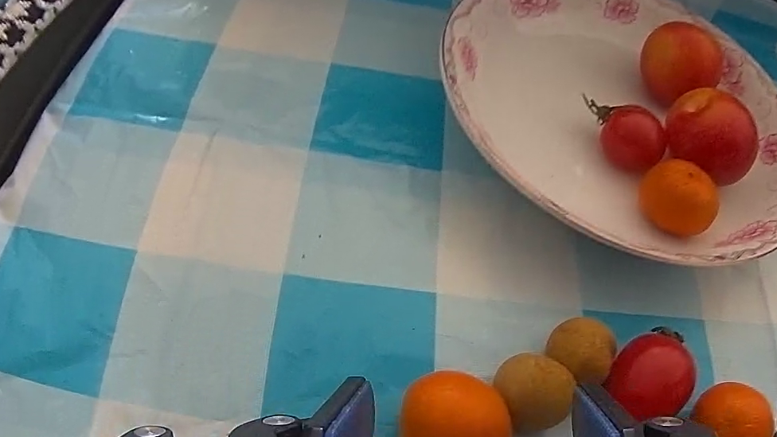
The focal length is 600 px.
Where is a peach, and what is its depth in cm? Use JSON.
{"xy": [710, 129], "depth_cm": 24.0}
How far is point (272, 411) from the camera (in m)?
0.181
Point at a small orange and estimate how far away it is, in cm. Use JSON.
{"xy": [454, 420], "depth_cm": 16.6}
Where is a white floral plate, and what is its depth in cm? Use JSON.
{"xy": [542, 39], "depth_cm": 29.3}
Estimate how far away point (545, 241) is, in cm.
24.1
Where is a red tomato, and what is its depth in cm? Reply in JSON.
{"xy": [653, 373], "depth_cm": 19.3}
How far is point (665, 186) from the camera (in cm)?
23.3
